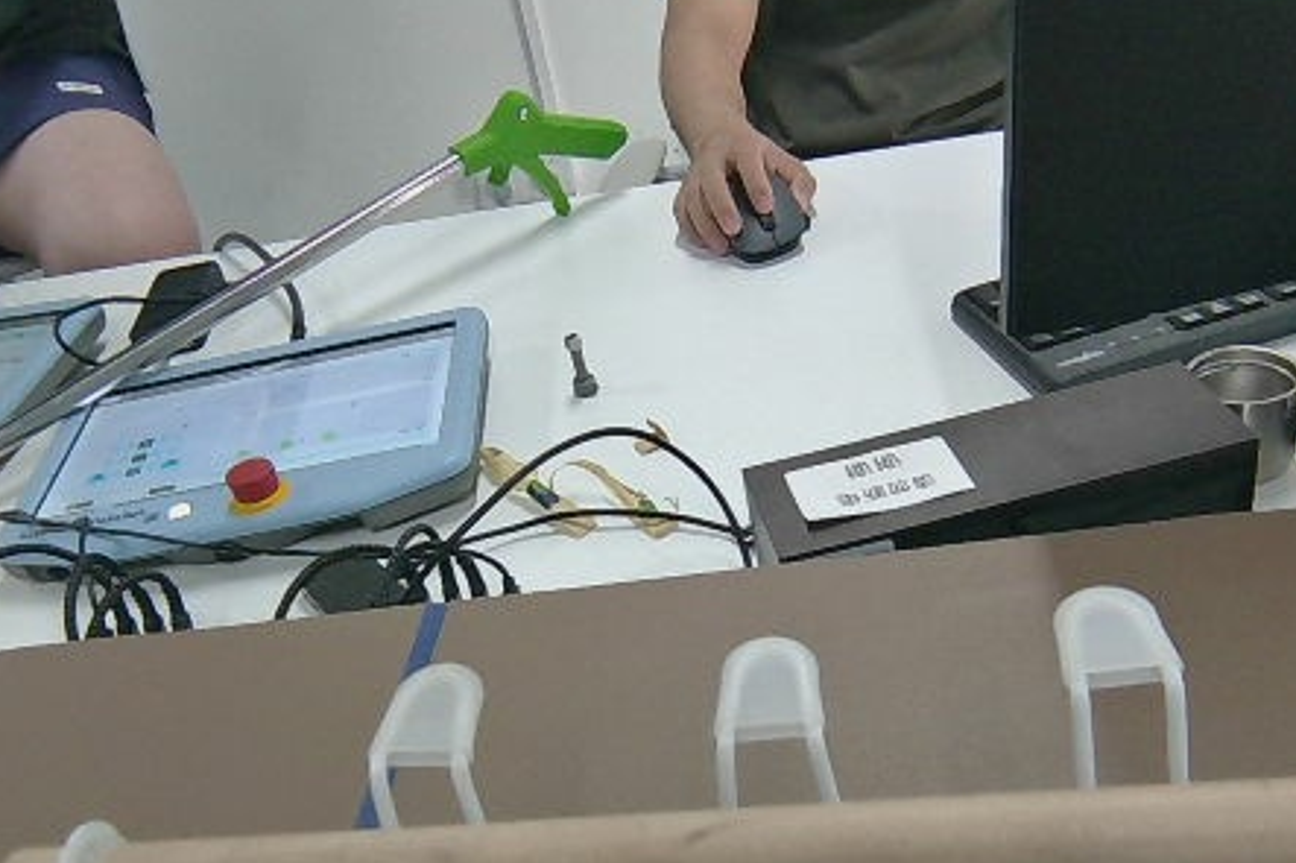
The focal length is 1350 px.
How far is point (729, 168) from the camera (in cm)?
103.2
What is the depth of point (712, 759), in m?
0.467
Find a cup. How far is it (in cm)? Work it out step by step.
Location: (1253, 378)
Opposite edges: (1233, 347), (1295, 453)
Size in the image = √((1295 − 1233)² + (453 − 347)²) = 123 px
Physical size ≈ 6.5 cm
Depth = focal length × physical size ÷ size in the image = 1350 × 6.5 ÷ 123 = 71.3 cm
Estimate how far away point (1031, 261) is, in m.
0.562
